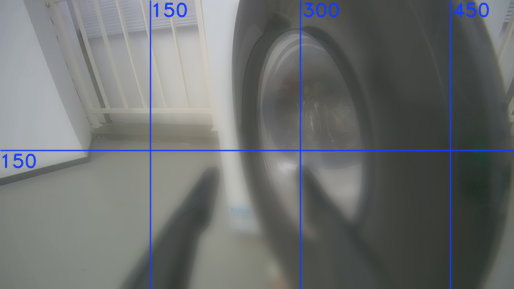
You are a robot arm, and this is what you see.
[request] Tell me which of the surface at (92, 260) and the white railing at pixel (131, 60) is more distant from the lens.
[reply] The white railing at pixel (131, 60).
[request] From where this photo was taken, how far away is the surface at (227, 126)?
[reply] Roughly 20.1 inches.
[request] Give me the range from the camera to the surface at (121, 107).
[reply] Roughly 56.9 inches.
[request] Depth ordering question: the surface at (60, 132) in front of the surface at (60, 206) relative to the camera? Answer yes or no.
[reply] No.
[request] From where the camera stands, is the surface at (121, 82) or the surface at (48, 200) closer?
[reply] The surface at (48, 200).
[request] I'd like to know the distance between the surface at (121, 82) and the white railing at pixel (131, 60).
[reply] Roughly 8.0 inches.
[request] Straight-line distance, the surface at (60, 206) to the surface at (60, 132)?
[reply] Roughly 20.2 inches.
